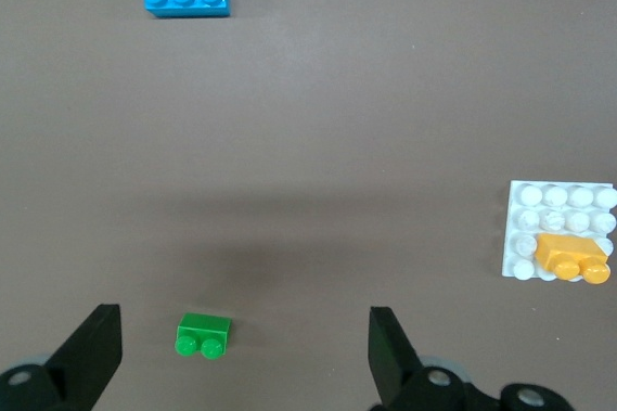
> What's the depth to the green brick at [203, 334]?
The green brick at [203, 334] has a depth from the camera of 51.9 centimeters.
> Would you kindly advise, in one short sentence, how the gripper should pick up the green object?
Close the fingers gently on its opposite sides and lift it straight up.
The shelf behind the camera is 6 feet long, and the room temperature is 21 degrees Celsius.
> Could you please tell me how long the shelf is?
6 feet long
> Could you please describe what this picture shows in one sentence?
Two black gripper fingers reach over a grey-brown surface with a green brick, a blue brick partly out of view, and a pale studded plate with an orange-yellow brick on it.
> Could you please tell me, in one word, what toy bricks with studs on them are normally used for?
Building
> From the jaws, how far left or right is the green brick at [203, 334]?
Compared with the fingertips, the green brick at [203, 334] sits off to the side by 7.7 centimeters to the left.
